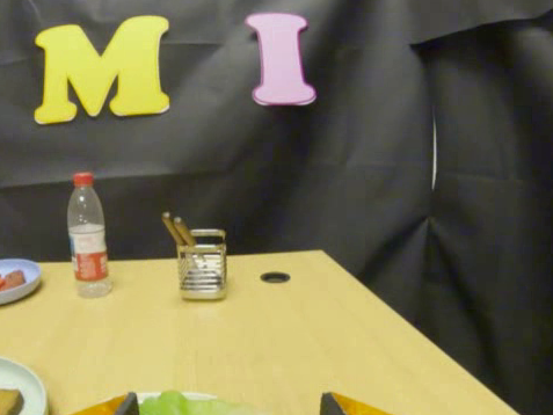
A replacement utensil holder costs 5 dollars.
Identify whichever of the point at 174,176 and the wooden table seen at 235,342 lies farther from the camera. Answer: the point at 174,176
Tell me how far into the scene the point at 24,204 sits, measured from the camera. In centimeters, please. Answer: 80.2 centimeters
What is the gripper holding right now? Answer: The gripper doesn't appear to be holding anything.
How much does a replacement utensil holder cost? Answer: A replacement utensil holder costs 5 dollars.
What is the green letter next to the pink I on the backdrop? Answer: It's an M, but it's yellow, not green.
Looking at this photo, what's the depth of the point at 536,219, in centimeters? Answer: 65.0 centimeters
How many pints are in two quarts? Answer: Four pints
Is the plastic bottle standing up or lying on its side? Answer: The bottle is standing upright on the table.
